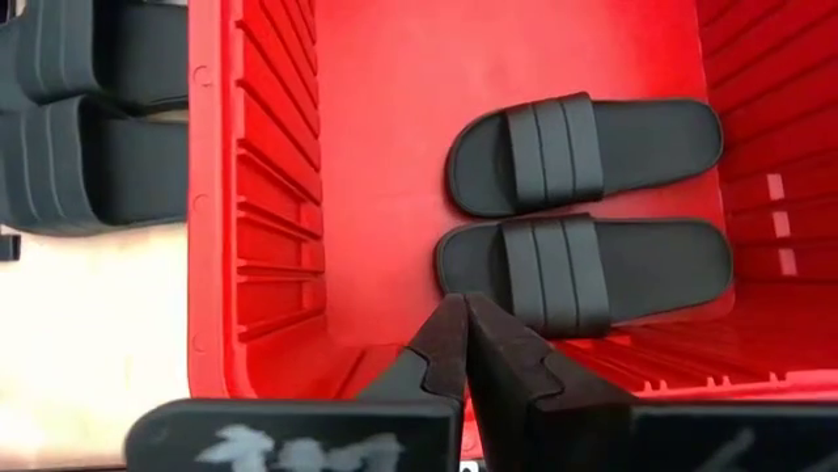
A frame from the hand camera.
the black slide near (568, 150) depth estimate (cm) ... 35.9
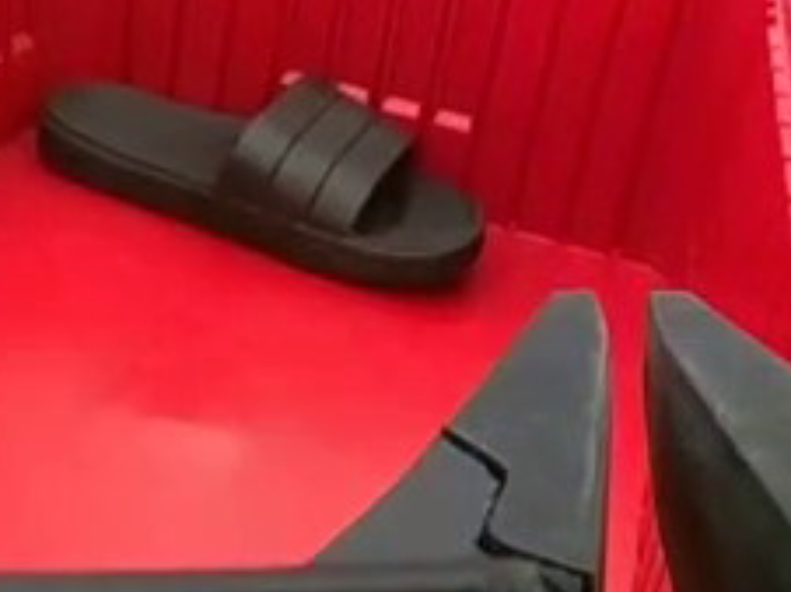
the black slide near (295, 176) depth estimate (cm) ... 57.5
